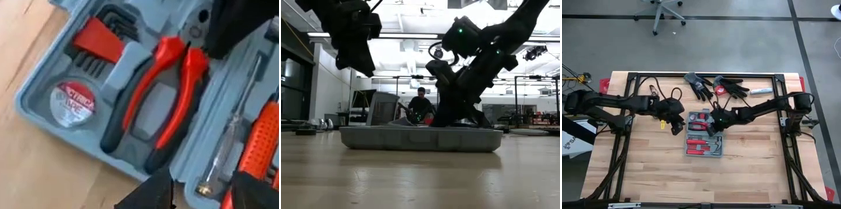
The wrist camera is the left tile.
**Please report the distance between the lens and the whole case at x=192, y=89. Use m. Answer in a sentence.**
Along the camera's viewing axis, the whole case at x=192, y=89 is 0.237 m out.

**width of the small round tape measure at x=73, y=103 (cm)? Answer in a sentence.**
The real-world width of the small round tape measure at x=73, y=103 is close to 3.1 cm.

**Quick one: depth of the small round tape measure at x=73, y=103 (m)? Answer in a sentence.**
The small round tape measure at x=73, y=103 lies at roughly 0.218 m from the camera.

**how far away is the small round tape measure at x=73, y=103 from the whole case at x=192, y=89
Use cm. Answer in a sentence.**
The 3D distance between the whole case at x=192, y=89 and the small round tape measure at x=73, y=103 comes to 9.0 cm.

